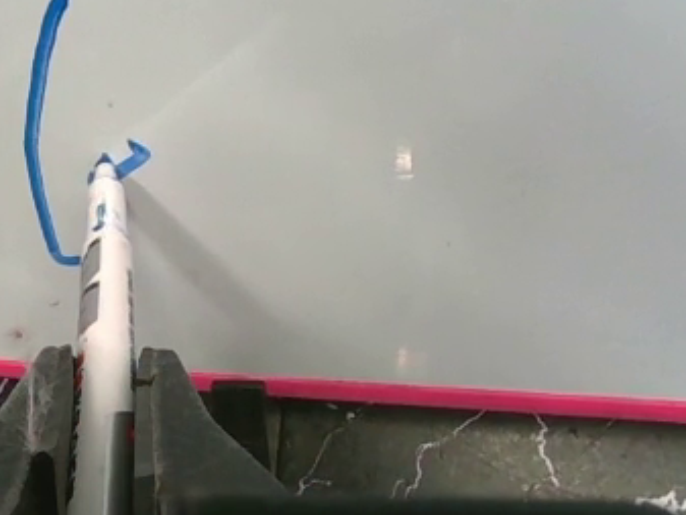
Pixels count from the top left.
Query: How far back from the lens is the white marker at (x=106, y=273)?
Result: About 153 mm
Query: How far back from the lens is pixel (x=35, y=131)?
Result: About 184 mm
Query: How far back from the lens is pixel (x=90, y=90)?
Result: About 177 mm
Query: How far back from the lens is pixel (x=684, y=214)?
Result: About 181 mm
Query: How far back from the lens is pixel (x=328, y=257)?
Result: About 197 mm
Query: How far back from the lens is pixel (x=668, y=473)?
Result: About 231 mm
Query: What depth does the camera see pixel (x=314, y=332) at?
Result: About 210 mm
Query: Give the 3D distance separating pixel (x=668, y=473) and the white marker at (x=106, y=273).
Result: About 150 mm
